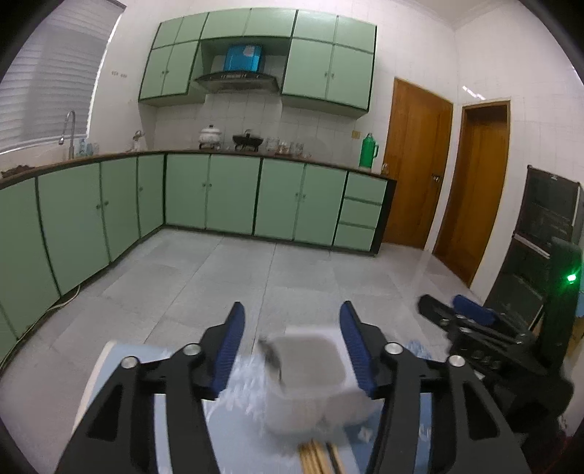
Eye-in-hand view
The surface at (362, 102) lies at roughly 1.60 meters from the camera.
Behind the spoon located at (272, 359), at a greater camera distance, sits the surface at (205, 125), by 1.91 meters.
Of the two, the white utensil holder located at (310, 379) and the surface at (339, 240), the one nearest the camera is the white utensil holder located at (310, 379).
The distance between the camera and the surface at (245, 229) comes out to 2.01 meters.
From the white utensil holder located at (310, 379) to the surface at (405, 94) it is 2.85 meters.
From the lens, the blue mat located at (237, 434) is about 0.19 meters away.
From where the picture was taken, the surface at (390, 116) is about 2.01 meters away.
